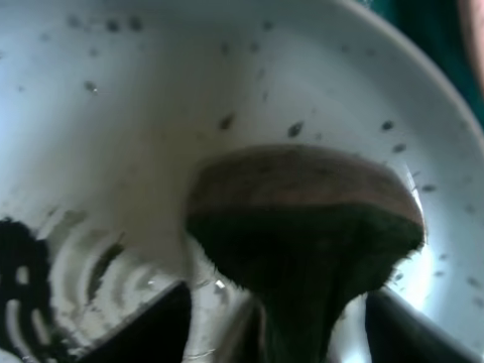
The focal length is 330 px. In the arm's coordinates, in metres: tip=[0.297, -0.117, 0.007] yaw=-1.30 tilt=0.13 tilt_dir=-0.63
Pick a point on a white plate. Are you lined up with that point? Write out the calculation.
White plate: pixel (103, 85)
Going straight down, the gripper lands at: (274, 298)
Gap right in the image ~ -0.041 m
Gap up in the image ~ 0.058 m
Image right, in the arm's axes = (cos(yaw), sin(yaw)) = (cos(-1.30), sin(-1.30)) = (0.267, -0.964)
Image up, in the arm's axes = (-sin(yaw), cos(yaw)) = (0.964, 0.267)
Move = gap right * image right + gap up * image up = -0.041 * (0.267, -0.964) + 0.058 * (0.964, 0.267) = (0.045, 0.055) m
New position = tip + move = (0.297, -0.117) + (0.045, 0.055) = (0.342, -0.062) m
Length of the move = sqrt(0.045**2 + 0.055**2) = 0.071 m
Lined up (within 0.02 m)? 0.071 >= 0.02, so no
